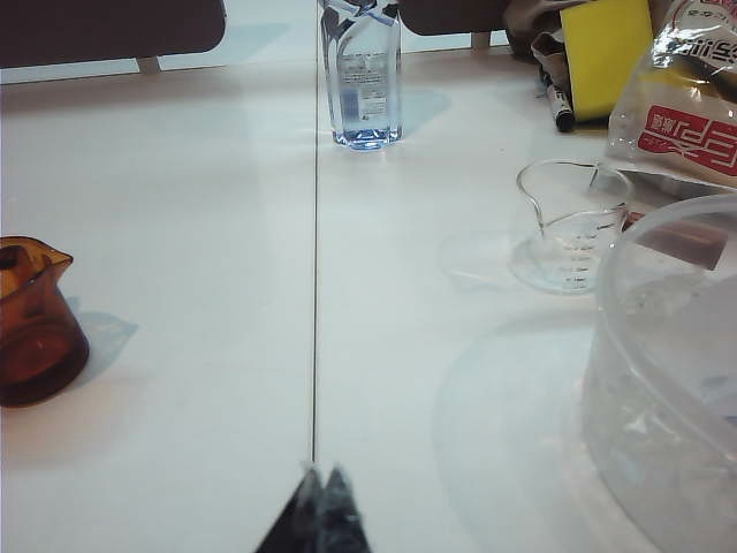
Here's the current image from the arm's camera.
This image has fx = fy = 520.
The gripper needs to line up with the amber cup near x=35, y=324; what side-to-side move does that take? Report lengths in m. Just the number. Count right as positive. -0.147
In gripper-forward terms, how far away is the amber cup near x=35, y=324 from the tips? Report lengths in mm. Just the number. 125
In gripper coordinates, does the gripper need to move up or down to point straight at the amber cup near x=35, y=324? down
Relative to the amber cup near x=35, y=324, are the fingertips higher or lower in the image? lower
